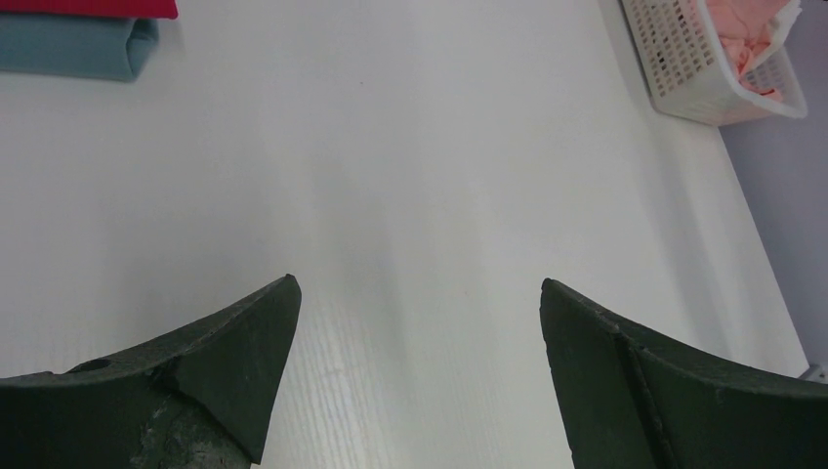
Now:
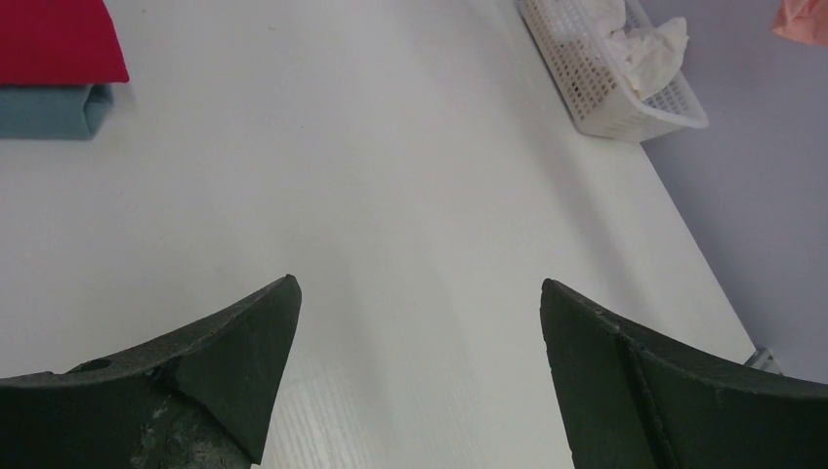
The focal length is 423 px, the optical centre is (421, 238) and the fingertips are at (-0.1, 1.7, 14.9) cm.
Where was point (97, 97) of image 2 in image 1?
[141, 33]
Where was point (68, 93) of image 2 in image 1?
[109, 27]
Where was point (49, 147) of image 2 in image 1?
[88, 87]
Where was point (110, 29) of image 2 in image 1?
out of view
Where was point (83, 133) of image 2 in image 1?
[125, 74]
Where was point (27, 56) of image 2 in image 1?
out of view
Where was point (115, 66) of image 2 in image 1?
[163, 1]
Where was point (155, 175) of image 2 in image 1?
[201, 128]
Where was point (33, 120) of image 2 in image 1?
[71, 56]
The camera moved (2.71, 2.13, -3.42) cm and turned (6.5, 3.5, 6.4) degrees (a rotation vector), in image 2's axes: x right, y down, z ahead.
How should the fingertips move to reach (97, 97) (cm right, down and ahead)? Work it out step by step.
In image 1: (141, 33)
Lens distortion: small
Corrected for the turn = (141, 33) rotated by (-6.5, -3.5, -6.4) degrees = (97, 115)
Parallax in y = 115 − 97 = 18 px
Pixels from centre = 115 − 238 = -123 px
Depth = (focal length × move down − pixels from centre × move ahead) / parallax = (423 × 2.13 − (-123) × (-3.42)) / 18 = (900.99 − 420.66) / 18 = 480.33 / 18 = 26.7 cm
Right of the camera ≈ -20.8 cm
Down from the camera ≈ -9.1 cm
Offset = (right, down, depth) − fingertips = (-20.8, -9.1, 26.7) − (-0.1, 1.7, 14.9) = (-20.7, -10.8, 11.8) cm
Between the fingers? no
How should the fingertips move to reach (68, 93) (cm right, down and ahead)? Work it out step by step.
In image 1: (109, 27)
Lens distortion: small
Corrected for the turn = (109, 27) rotated by (-6.5, -3.5, -6.4) degrees = (63, 112)
Parallax in y = 112 − 93 = 19 px
Pixels from centre = 112 − 238 = -126 px
Depth = (focal length × move down − pixels from centre × move ahead) / parallax = (423 × 2.13 − (-126) × (-3.42)) / 19 = (900.99 − 430.92) / 19 = 470.07 / 19 = 24.7 cm
Right of the camera ≈ -20.9 cm
Down from the camera ≈ -8.6 cm
Offset = (right, down, depth) − fingertips = (-20.9, -8.6, 24.7) − (-0.1, 1.7, 14.9) = (-20.8, -10.3, 9.8) cm
Between the fingers? no
